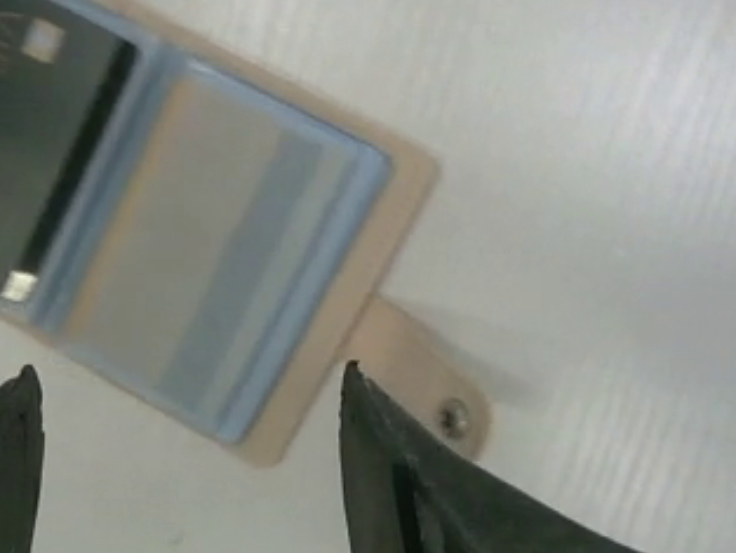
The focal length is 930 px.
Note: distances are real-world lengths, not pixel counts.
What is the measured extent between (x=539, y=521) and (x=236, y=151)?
187 millimetres

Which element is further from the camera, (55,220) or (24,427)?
(55,220)

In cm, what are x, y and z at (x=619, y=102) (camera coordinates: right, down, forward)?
(6.4, -4.5, 25.2)

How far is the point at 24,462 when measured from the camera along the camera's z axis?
12.5 centimetres

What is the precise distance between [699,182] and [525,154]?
0.145 feet

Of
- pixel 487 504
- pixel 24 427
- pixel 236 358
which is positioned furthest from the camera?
pixel 236 358

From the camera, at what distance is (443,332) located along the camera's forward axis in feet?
0.87

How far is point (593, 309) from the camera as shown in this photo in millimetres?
260

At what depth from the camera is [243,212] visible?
26.3 centimetres

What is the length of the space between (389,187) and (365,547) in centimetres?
15.1

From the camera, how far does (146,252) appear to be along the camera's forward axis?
0.27m

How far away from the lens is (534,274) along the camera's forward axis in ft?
0.85

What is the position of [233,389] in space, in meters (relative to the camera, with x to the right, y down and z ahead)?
(-0.040, 0.034, 0.272)

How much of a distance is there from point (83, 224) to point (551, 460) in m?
0.15

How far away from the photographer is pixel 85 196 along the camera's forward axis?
0.26 meters

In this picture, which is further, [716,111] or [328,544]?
[328,544]

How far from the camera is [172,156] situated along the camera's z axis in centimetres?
26.1

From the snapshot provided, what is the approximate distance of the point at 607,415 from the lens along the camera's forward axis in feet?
0.86

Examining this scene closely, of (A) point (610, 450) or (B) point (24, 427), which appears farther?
(A) point (610, 450)

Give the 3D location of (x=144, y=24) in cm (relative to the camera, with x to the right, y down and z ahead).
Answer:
(-6.4, -7.2, 25.8)

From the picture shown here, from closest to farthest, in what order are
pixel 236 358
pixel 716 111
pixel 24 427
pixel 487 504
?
pixel 487 504 < pixel 24 427 < pixel 716 111 < pixel 236 358

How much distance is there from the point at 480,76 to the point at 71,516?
0.597ft

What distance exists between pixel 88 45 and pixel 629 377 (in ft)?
0.58
